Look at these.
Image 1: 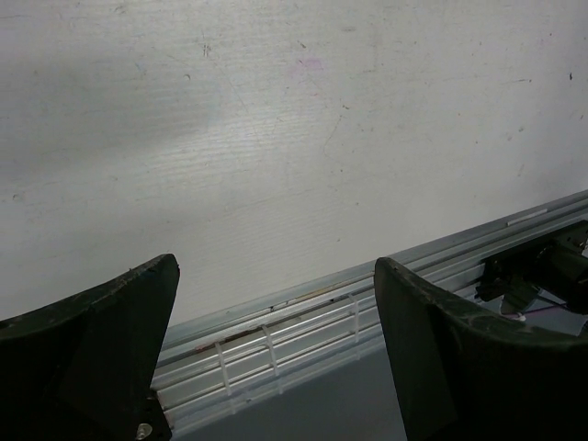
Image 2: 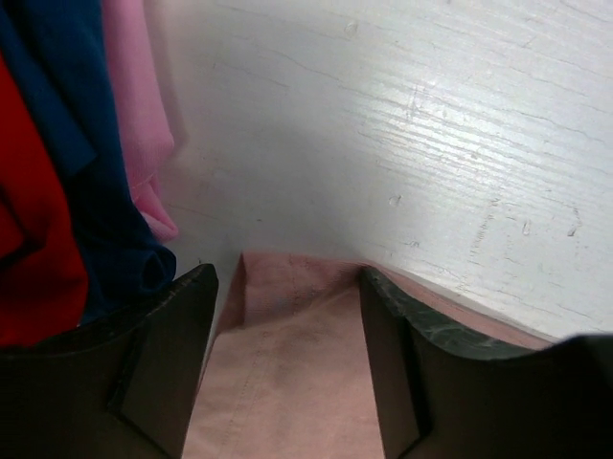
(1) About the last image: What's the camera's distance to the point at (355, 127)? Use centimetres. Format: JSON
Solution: {"result_cm": 13.5}
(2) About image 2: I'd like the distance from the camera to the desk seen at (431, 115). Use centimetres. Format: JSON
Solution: {"result_cm": 13.2}
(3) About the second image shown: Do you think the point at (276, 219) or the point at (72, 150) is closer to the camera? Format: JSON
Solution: {"result": "point at (72, 150)"}
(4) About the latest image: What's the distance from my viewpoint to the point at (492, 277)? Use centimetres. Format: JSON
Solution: {"result_cm": 14.9}
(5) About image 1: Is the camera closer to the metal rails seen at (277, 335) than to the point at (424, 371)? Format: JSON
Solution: {"result": false}
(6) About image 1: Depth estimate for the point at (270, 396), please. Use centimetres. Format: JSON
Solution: {"result_cm": 39.3}
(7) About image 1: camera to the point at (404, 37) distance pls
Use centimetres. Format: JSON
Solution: {"result_cm": 27.2}
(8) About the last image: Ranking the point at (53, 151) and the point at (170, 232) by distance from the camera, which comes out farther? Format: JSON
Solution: {"result": "point at (170, 232)"}
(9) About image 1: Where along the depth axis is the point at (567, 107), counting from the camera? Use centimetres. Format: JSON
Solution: {"result_cm": 38.9}
